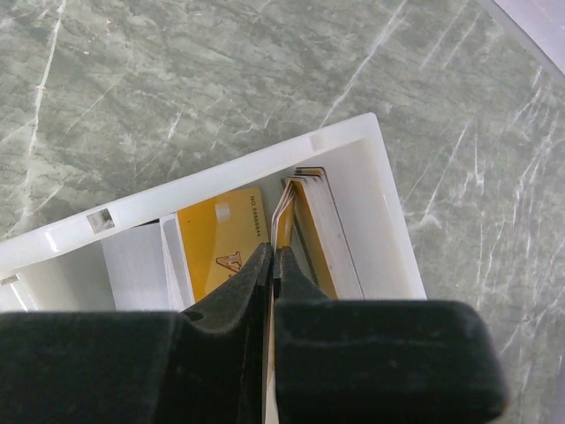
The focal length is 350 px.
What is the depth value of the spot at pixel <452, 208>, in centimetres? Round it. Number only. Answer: 30
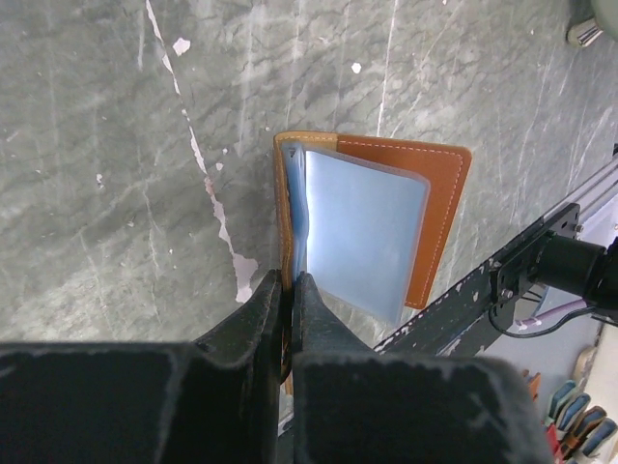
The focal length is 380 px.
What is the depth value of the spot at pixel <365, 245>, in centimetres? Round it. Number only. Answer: 17
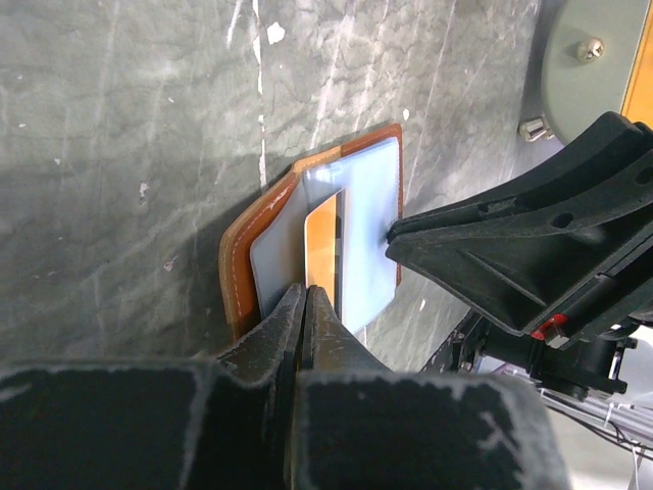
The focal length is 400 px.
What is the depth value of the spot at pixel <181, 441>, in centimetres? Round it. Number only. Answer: 3
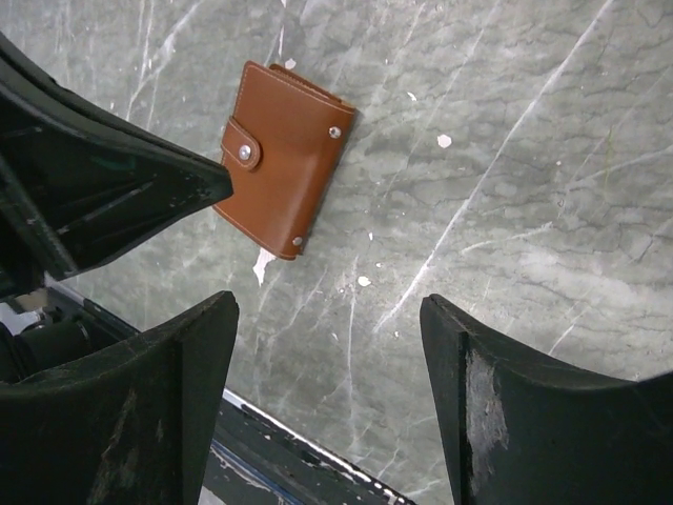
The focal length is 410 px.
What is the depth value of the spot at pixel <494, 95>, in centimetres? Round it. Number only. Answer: 20
